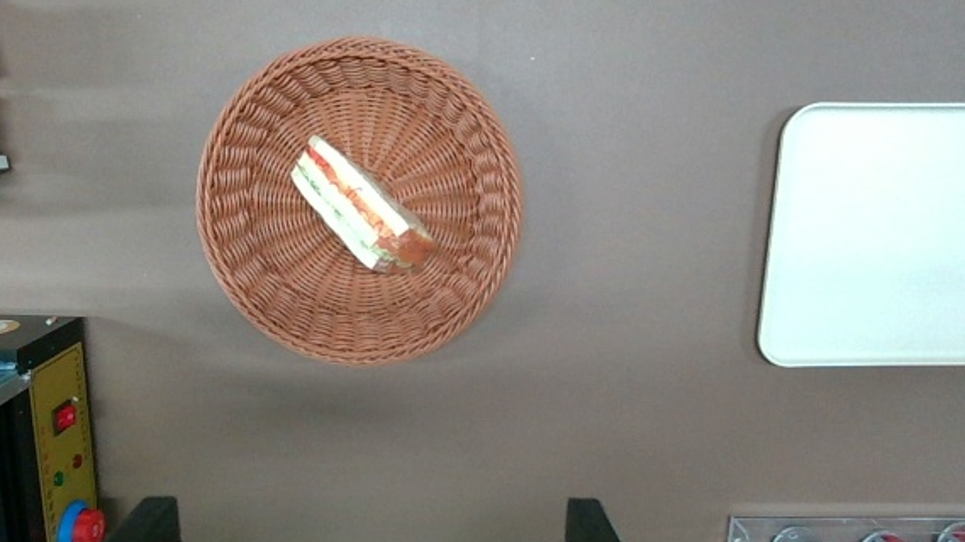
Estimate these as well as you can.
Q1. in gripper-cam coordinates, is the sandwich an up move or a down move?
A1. Looks like up.

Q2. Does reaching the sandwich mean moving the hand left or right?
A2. Hmm, left.

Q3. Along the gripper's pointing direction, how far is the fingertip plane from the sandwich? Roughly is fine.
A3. Something like 16 inches.

